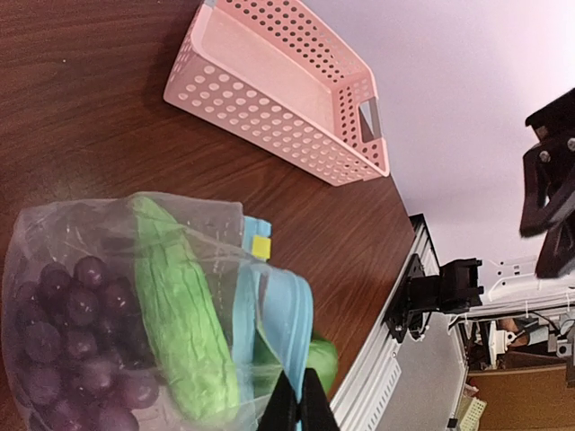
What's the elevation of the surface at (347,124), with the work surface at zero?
about 28 mm

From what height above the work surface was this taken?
about 237 mm

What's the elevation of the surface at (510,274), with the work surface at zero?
about 203 mm

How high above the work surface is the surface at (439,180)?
about 78 mm

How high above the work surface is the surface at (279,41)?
about 17 mm

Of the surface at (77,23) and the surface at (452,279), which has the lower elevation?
the surface at (77,23)

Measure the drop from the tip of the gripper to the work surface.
about 165 mm

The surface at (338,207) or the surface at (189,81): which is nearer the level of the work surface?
the surface at (338,207)

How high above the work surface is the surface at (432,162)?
about 79 mm

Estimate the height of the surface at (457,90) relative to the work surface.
about 188 mm

